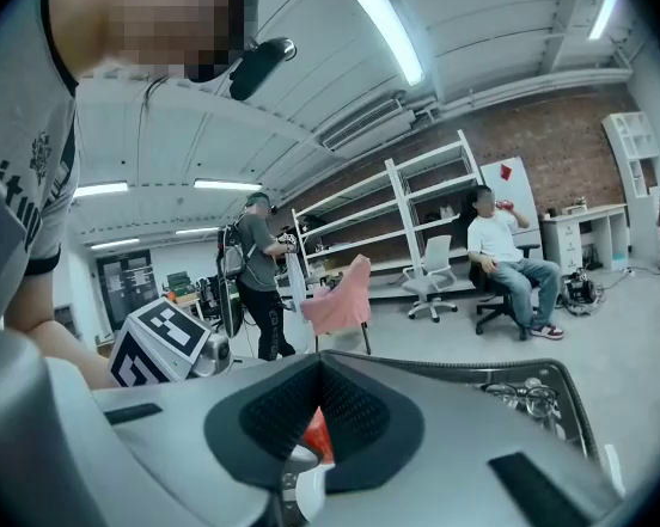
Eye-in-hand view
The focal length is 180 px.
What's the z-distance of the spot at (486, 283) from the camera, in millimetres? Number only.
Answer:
1139
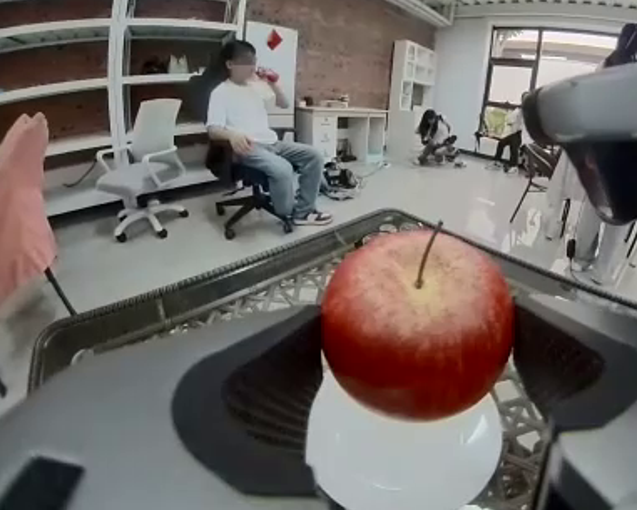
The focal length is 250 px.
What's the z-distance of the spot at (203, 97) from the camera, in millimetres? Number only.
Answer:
1405
